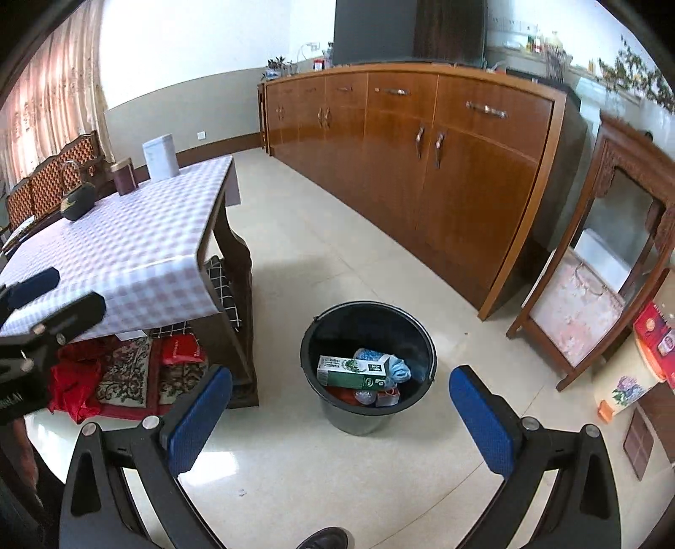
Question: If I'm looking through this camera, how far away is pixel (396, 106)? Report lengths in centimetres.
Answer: 77.7 cm

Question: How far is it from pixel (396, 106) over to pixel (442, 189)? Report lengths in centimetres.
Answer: 37.2 cm

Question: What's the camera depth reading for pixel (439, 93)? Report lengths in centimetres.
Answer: 59.9 cm

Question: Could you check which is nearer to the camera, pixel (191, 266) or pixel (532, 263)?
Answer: pixel (191, 266)

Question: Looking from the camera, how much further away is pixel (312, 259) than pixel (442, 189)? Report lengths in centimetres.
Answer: 24.8 cm

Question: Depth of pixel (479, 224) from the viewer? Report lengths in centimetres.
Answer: 70.9 cm

